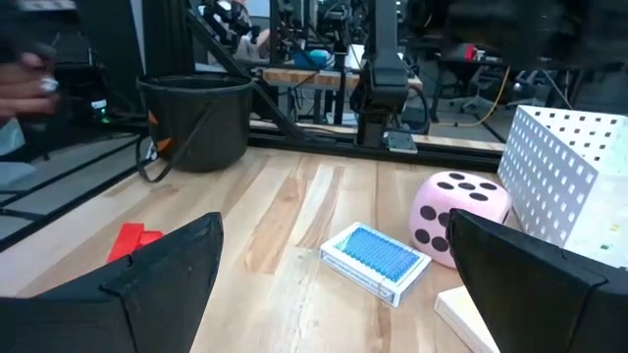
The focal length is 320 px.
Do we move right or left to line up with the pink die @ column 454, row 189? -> Right
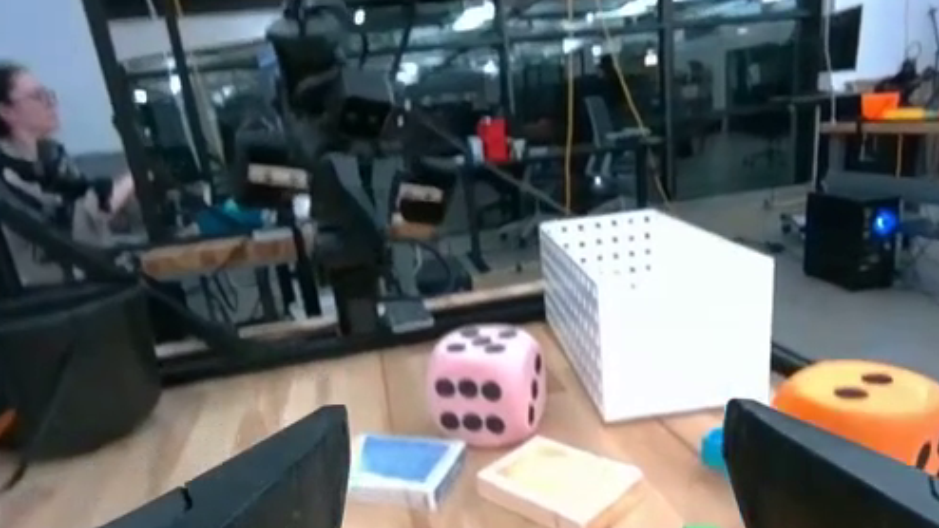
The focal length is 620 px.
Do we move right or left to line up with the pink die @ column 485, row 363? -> Left
